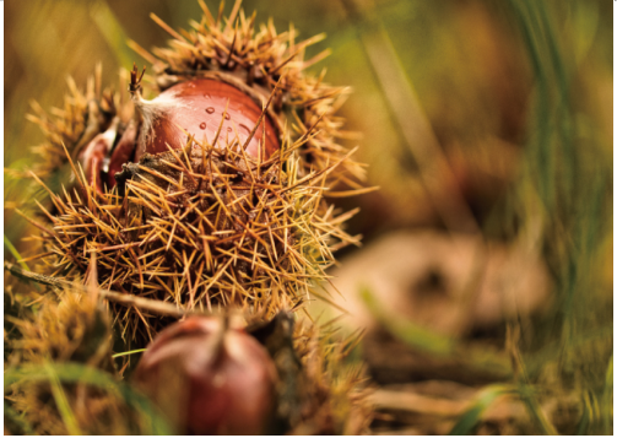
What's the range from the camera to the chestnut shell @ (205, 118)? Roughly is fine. Around 15 centimetres
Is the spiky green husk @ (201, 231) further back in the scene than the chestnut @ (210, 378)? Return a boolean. True
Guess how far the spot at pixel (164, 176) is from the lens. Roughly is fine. Around 15 centimetres
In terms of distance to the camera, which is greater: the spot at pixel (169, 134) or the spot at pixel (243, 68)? The spot at pixel (243, 68)
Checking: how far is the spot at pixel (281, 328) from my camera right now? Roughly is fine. Around 13 centimetres
